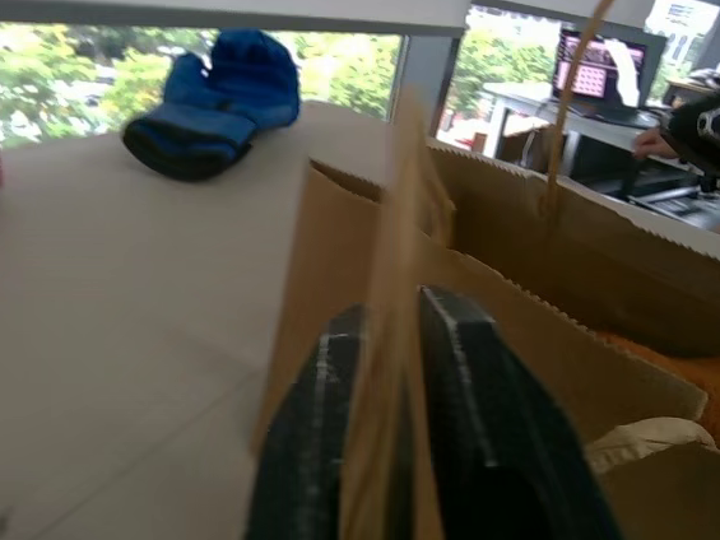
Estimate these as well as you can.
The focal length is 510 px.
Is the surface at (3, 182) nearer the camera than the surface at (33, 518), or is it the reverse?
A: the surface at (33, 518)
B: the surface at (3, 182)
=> A: the surface at (33, 518)
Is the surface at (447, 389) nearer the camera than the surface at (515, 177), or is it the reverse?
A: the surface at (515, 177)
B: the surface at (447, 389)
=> B: the surface at (447, 389)
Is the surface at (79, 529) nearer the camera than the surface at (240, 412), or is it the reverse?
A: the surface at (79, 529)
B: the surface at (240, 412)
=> A: the surface at (79, 529)
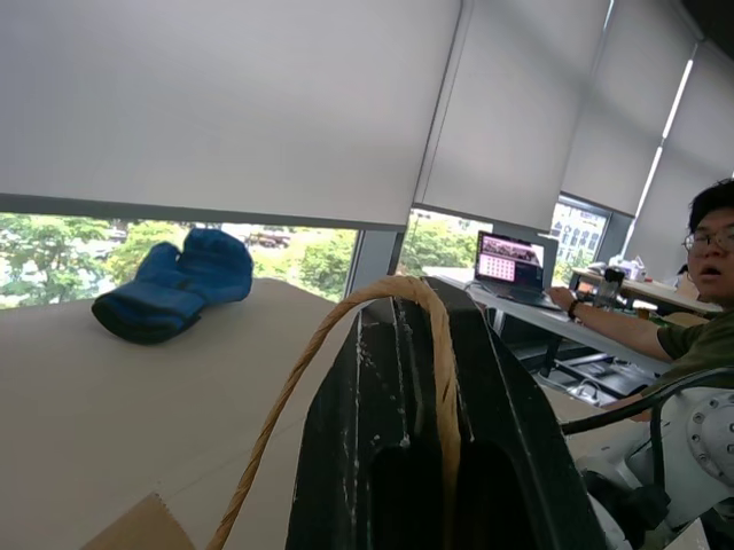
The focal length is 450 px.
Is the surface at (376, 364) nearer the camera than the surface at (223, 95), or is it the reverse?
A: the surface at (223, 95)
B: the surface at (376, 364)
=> B: the surface at (376, 364)
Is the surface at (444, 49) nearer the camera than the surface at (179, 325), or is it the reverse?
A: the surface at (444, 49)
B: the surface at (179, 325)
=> B: the surface at (179, 325)
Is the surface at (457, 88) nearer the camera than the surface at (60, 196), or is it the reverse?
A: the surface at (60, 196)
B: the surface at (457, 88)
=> A: the surface at (60, 196)
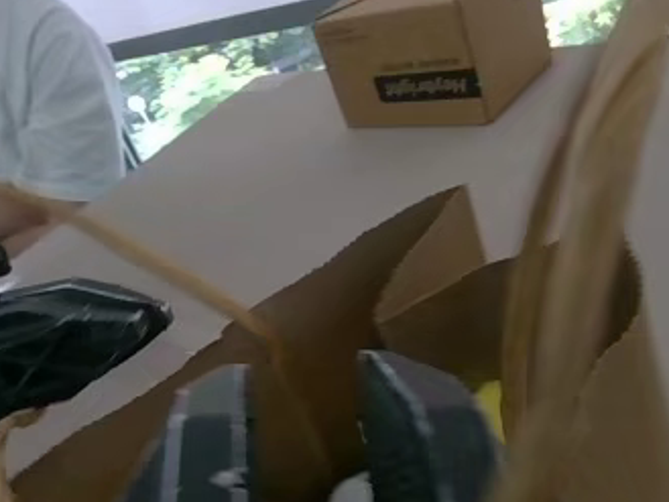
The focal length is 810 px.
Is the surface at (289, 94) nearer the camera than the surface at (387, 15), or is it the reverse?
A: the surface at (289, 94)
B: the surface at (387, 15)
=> B: the surface at (387, 15)
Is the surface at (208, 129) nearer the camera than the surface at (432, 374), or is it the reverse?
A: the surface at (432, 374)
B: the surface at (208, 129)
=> A: the surface at (432, 374)
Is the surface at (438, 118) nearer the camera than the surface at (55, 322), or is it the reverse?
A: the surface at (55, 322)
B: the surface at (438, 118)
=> A: the surface at (55, 322)
